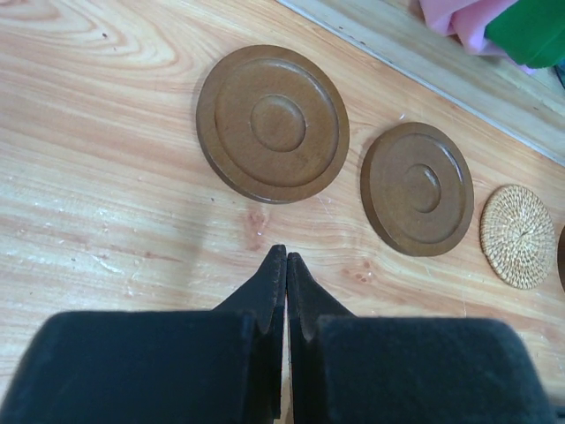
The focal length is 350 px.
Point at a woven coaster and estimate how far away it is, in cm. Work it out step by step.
Position in the image: (518, 246)
Endpoints: (518, 185), (518, 287)
Size in the image = 287 - 185 = 102 px
Physical size ≈ 9.6 cm
Distance from the camera = focal length × physical size / size in the image = 350 × 9.6 / 102 = 32.9 cm
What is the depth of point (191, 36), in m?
0.227
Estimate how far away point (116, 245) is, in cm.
19.7
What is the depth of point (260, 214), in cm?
23.3
